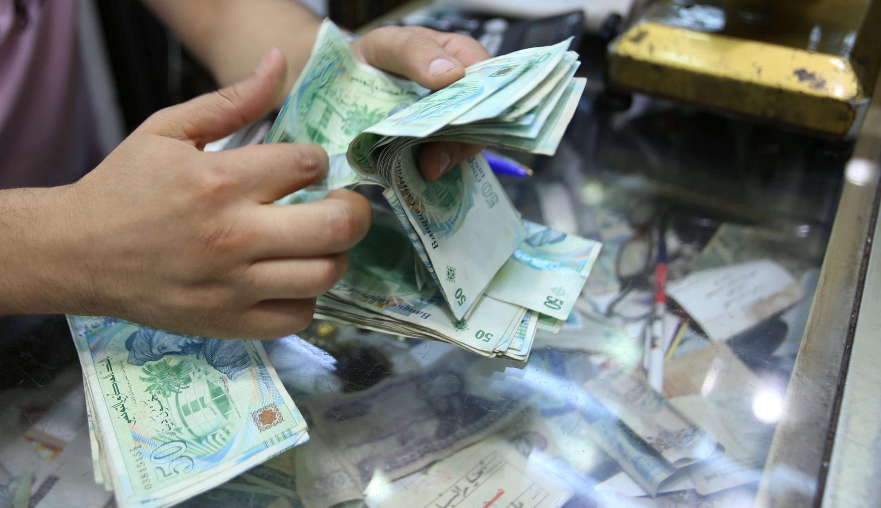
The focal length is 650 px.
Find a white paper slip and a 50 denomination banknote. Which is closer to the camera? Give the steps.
White paper slip: at (735, 297), depth ~ 32.2 cm
50 denomination banknote: at (181, 408), depth ~ 26.3 cm
Comparison: 26.3 < 32.2
Answer: 50 denomination banknote
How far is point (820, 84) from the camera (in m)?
0.37
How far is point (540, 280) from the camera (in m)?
0.32
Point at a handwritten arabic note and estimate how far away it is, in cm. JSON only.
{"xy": [473, 482], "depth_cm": 25.5}
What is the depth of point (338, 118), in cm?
34.0
